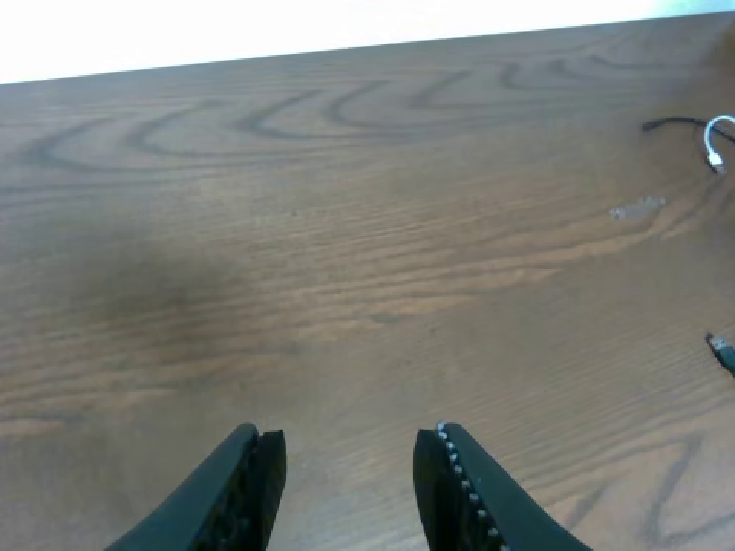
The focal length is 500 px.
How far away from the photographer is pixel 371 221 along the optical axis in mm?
480

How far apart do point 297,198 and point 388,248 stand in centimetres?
9.9

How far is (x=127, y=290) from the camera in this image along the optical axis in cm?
39.5

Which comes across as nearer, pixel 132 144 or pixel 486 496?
pixel 486 496

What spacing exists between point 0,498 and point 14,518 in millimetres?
16

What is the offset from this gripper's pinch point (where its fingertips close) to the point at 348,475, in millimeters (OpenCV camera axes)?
(-10, 112, 266)

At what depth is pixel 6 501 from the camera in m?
0.308

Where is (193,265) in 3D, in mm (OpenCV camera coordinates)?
(-148, -8, 418)

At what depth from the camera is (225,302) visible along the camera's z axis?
40.8 centimetres

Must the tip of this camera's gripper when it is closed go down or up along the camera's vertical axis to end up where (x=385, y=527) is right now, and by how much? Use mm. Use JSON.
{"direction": "down", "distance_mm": 143}

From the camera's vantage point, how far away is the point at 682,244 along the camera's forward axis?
1.813 feet

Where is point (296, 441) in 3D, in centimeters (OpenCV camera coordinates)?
(-5.3, 12.2, 36.5)

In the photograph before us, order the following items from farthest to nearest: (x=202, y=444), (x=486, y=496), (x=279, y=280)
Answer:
(x=279, y=280) → (x=202, y=444) → (x=486, y=496)

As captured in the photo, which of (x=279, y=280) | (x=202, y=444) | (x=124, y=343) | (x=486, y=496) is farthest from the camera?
(x=279, y=280)

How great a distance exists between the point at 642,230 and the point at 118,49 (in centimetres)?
58.3

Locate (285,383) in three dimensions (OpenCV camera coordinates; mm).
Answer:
(-64, 84, 385)

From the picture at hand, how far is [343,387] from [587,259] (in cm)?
29.0

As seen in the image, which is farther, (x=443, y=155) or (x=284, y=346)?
(x=443, y=155)

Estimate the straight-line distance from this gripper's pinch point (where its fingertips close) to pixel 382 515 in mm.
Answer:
292

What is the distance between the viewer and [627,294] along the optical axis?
50.0cm

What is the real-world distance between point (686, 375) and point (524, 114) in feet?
1.111

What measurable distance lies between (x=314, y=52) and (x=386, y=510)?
1.631 ft

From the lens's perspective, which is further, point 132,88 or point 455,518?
point 132,88

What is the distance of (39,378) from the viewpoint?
1.142 feet

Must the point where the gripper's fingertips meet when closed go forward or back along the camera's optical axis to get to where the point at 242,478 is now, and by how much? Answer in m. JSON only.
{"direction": "back", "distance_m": 0.018}

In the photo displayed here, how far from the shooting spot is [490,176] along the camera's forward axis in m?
0.543

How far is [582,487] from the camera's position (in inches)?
15.49
